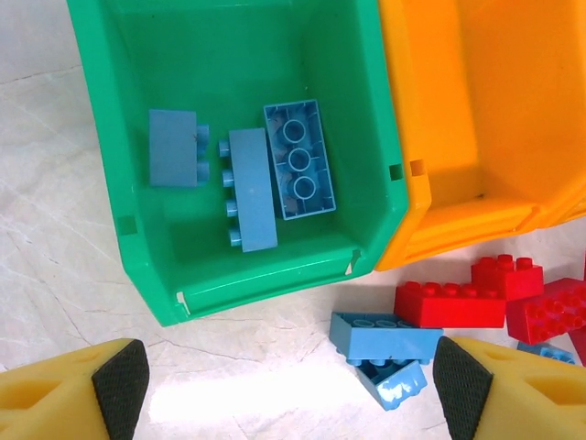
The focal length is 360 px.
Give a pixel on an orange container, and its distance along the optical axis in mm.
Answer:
[458,110], 250 mm

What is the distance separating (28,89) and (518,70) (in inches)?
11.01

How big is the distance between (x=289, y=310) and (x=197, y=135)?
129mm

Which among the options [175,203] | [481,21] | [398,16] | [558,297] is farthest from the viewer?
[558,297]

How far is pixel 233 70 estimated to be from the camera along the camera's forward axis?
211 millimetres

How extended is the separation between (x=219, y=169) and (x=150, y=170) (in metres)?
0.069

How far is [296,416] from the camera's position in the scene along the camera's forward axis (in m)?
0.235

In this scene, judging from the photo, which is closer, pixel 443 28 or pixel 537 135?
pixel 537 135

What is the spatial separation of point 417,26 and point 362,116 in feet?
0.403

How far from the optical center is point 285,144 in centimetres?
20.7

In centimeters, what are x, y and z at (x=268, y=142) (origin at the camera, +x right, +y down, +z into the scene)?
(-1.1, -4.4, 20.1)

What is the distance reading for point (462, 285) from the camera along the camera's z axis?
252mm

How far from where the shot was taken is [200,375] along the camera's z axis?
0.717ft

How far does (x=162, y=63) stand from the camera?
7.92 inches

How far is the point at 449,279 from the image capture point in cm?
25.9

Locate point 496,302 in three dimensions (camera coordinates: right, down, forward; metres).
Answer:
(0.136, 0.053, 0.232)

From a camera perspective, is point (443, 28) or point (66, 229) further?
point (443, 28)

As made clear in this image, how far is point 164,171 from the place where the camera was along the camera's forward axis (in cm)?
14.7

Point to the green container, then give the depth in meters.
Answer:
[256, 275], 0.179 meters
